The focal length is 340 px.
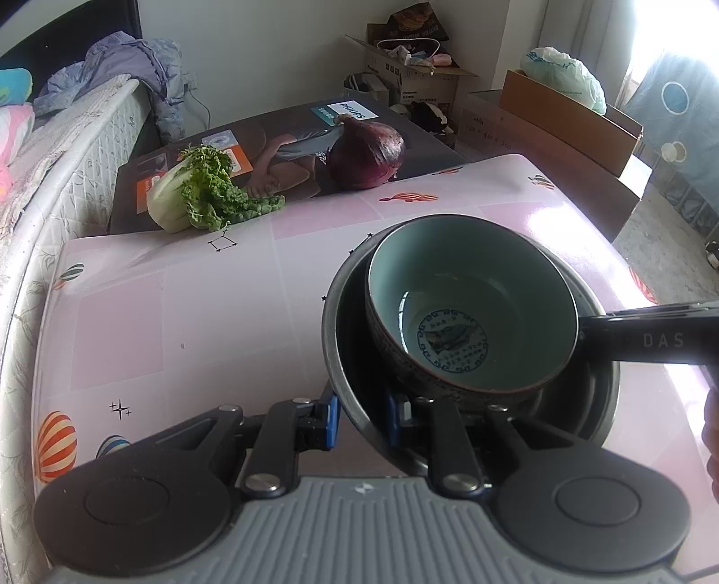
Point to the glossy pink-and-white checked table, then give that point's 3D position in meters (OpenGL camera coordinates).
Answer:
[202, 315], at (-0.123, -0.006, -0.239)

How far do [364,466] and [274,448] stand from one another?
0.129 metres

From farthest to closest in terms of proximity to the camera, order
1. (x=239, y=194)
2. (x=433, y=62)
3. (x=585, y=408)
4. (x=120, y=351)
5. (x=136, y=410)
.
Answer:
(x=433, y=62) → (x=239, y=194) → (x=120, y=351) → (x=136, y=410) → (x=585, y=408)

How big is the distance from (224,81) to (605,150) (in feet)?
4.935

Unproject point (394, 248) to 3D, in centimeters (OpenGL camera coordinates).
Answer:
(1.7, 3.1, -17.5)

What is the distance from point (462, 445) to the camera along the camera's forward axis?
0.242ft

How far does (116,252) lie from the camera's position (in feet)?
1.001

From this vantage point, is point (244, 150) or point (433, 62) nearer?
point (244, 150)

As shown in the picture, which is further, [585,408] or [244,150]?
[244,150]

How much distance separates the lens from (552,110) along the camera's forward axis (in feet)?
2.089

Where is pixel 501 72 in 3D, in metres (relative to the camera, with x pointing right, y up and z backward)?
(0.554, 0.937, -1.013)

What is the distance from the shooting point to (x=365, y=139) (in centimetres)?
36.0

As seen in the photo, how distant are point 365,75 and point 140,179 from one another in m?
1.290

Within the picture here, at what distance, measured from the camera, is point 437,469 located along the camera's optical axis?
0.065 m

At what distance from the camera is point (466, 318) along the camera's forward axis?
0.642 ft

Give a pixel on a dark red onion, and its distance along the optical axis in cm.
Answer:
(366, 155), 36.6 cm

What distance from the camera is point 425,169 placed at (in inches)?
18.00

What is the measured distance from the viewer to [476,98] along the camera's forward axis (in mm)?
783

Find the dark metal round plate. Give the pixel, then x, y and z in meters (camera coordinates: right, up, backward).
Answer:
(335, 324), at (-0.012, -0.007, -0.144)

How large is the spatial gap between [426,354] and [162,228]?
360 mm

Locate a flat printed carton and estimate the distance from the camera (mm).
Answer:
(292, 148), 483 mm
